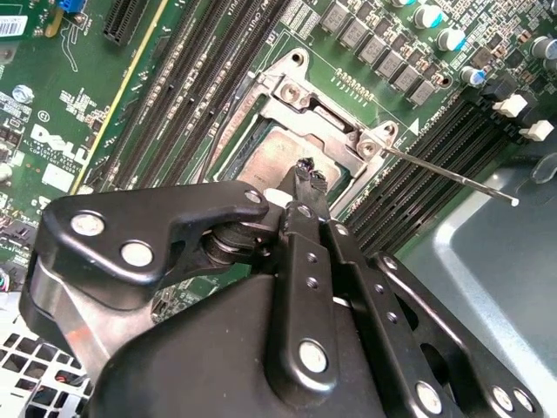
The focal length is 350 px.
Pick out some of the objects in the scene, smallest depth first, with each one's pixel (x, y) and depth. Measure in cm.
1. black memory slot: [123, 19], 13.2 cm
2. silver capacitor: [426, 16], 13.7 cm
3. black memory slot: [244, 12], 14.0 cm
4. black memory slot: [274, 11], 14.0 cm
5. silver capacitor: [449, 39], 14.1 cm
6. black memory slot: [180, 33], 14.2 cm
7. black memory slot: [192, 50], 14.5 cm
8. silver capacitor: [473, 77], 14.8 cm
9. silver capacitor: [551, 65], 15.1 cm
10. silver capacitor: [23, 94], 15.2 cm
11. green motherboard: [96, 96], 15.5 cm
12. black memory slot: [466, 139], 16.9 cm

